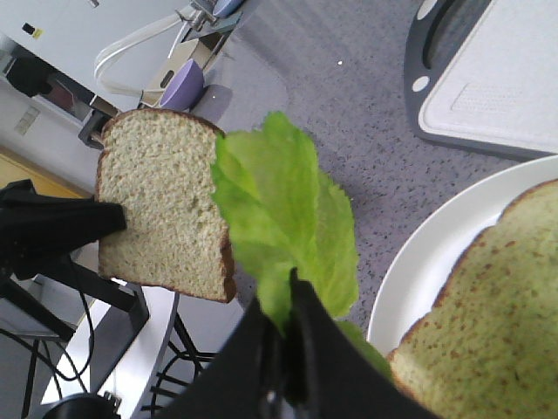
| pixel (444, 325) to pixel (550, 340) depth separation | 4.0 cm |
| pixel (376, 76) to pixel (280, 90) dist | 20.4 cm |
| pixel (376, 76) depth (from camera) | 44.1 cm |
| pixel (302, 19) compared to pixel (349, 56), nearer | pixel (349, 56) |
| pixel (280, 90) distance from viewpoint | 61.8 cm |
